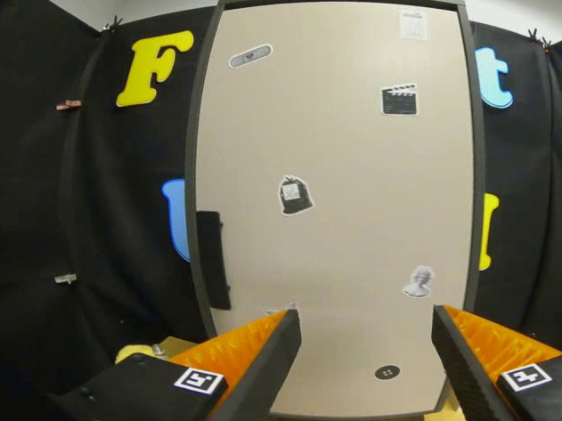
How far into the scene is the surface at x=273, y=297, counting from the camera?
37 centimeters
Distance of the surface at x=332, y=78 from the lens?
31 centimeters
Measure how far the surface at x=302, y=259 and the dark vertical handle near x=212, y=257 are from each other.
12 centimeters
